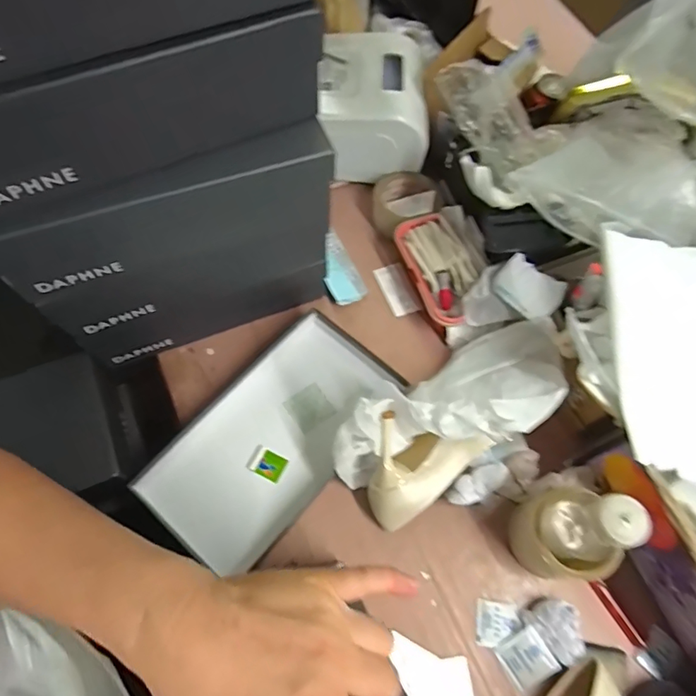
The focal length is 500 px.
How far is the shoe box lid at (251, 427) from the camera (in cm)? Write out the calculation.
Edges: (363, 346), (177, 540)
Real size ≈ 32.3 cm
Size in pixels = √((363 - 177)² + (540 - 346)²) = 269 px
Depth = focal length × real size / size in pixels = 500 × 32.3 / 269 = 60.0 cm
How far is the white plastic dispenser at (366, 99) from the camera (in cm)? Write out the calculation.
Edges: (372, 32), (372, 183)
Real size ≈ 22.1 cm
Size in pixels = 183 - 32 = 151 px
Depth = focal length × real size / size in pixels = 500 × 22.1 / 151 = 73.2 cm
